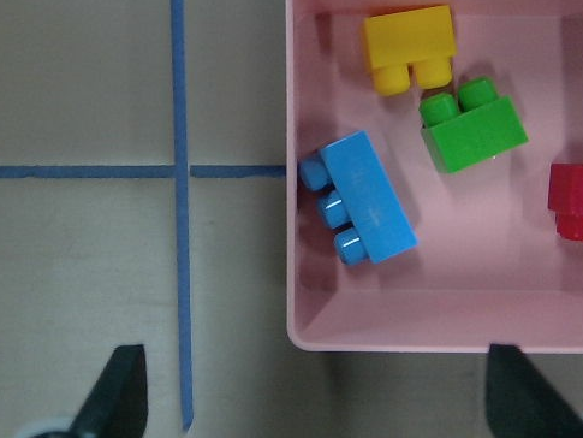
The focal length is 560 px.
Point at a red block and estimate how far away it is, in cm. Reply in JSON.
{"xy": [577, 199], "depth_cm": 41.0}
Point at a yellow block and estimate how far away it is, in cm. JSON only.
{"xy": [409, 43], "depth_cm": 40.5}
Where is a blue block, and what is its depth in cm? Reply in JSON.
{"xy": [364, 199], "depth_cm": 41.0}
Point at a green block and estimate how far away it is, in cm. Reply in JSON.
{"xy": [475, 131], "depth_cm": 40.7}
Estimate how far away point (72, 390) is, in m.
0.451
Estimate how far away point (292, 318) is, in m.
0.345
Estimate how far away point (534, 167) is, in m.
0.442
